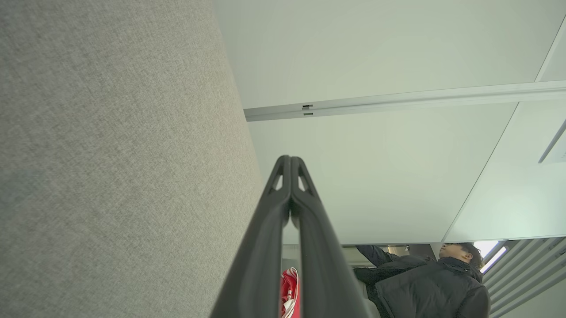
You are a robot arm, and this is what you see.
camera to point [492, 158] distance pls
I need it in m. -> 0.862 meters
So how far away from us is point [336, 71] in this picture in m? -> 0.687 meters
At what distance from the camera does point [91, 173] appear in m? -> 0.129 meters
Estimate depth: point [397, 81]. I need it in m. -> 0.698 meters
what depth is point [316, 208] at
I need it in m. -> 0.074 meters
